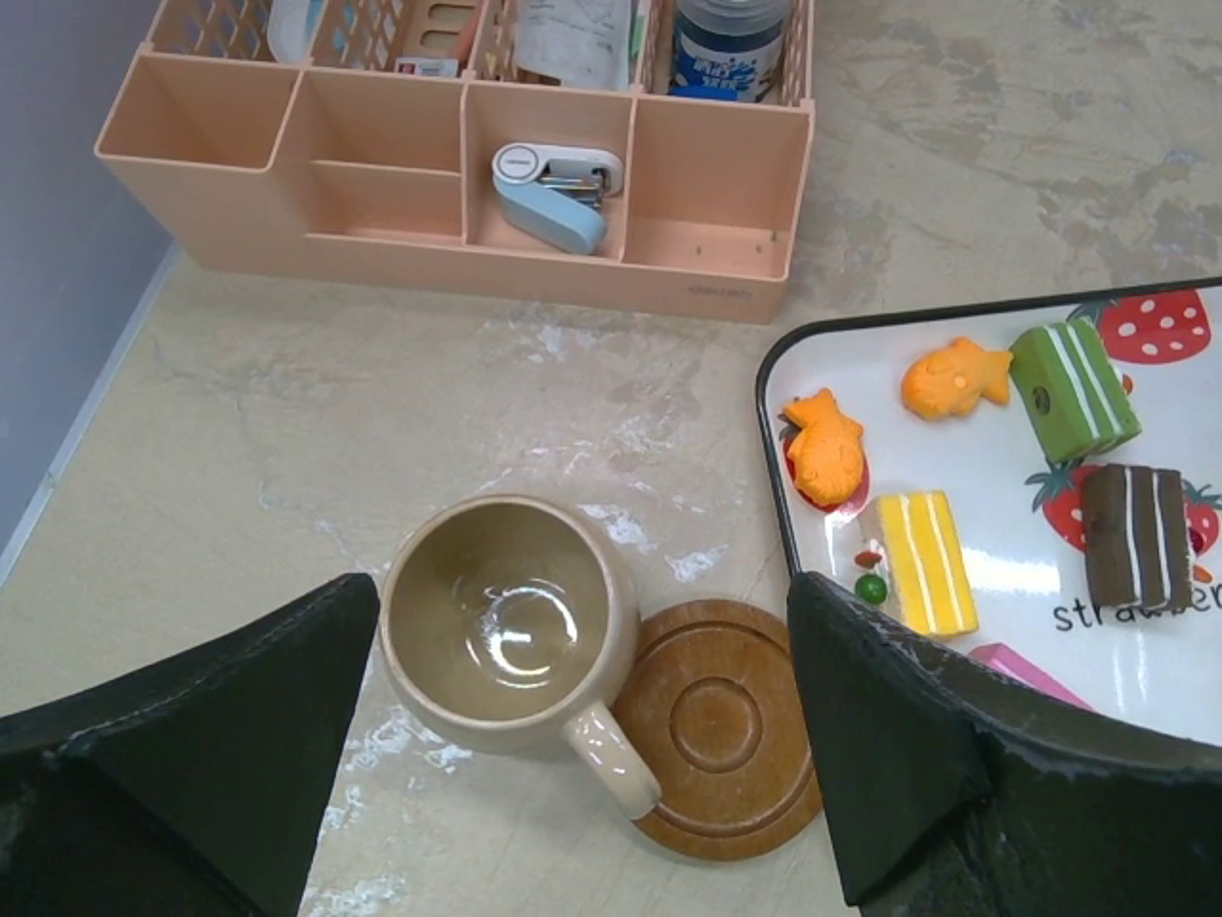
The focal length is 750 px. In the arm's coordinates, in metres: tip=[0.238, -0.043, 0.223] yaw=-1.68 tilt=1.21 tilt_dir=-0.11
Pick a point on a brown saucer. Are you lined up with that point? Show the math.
Brown saucer: at (707, 707)
Spot straight below the gripper: (599, 663)
Gap right in the image ≈ 0.045 m
Gap up in the image ≈ -0.010 m
Image right, in the arm's axes = (cos(yaw), sin(yaw)) = (cos(-1.68), sin(-1.68)) = (-0.109, -0.994)
Image up, in the arm's axes = (-sin(yaw), cos(yaw)) = (0.994, -0.109)
Move = gap right × image right + gap up × image up = 0.045 × (-0.109, -0.994) + (-0.010) × (0.994, -0.109) = (-0.015, -0.044) m
Goal = tip + move = (0.238, -0.043) + (-0.015, -0.044) = (0.223, -0.087) m
Length of the move = √((-0.015)² + (-0.044)²) = 0.046 m
Lined up (within 0.02 m)? 0.046 ≥ 0.02, so no
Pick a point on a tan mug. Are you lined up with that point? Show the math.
Tan mug: at (510, 619)
Spot straight below the gripper: (599, 663)
Gap right in the image ≈ -0.043 m
Gap up in the image ≈ 0.029 m
Image right, in the arm's axes = (cos(yaw), sin(yaw)) = (cos(-1.68), sin(-1.68)) = (-0.109, -0.994)
Image up, in the arm's axes = (-sin(yaw), cos(yaw)) = (0.994, -0.109)
Move = gap right × image right + gap up × image up = -0.043 × (-0.109, -0.994) + 0.029 × (0.994, -0.109) = (0.034, 0.040) m
Goal = tip + move = (0.238, -0.043) + (0.034, 0.040) = (0.272, -0.003) m
Length of the move = √(0.034² + 0.040²) = 0.052 m
Lined up (within 0.02 m)? 0.052 ≥ 0.02, so no
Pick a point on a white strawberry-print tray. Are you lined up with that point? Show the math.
White strawberry-print tray: at (1142, 667)
Spot straight below the gripper: (599, 663)
Gap right in the image ≈ 0.247 m
Gap up in the image ≈ 0.005 m
Image right, in the arm's axes = (cos(yaw), sin(yaw)) = (cos(-1.68), sin(-1.68)) = (-0.109, -0.994)
Image up, in the arm's axes = (-sin(yaw), cos(yaw)) = (0.994, -0.109)
Move = gap right × image right + gap up × image up = 0.247 × (-0.109, -0.994) + 0.005 × (0.994, -0.109) = (-0.022, -0.246) m
Goal = tip + move = (0.238, -0.043) + (-0.022, -0.246) = (0.216, -0.289) m
Length of the move = √((-0.022)² + (-0.246)²) = 0.247 m
Lined up (within 0.02 m)? 0.247 ≥ 0.02, so no
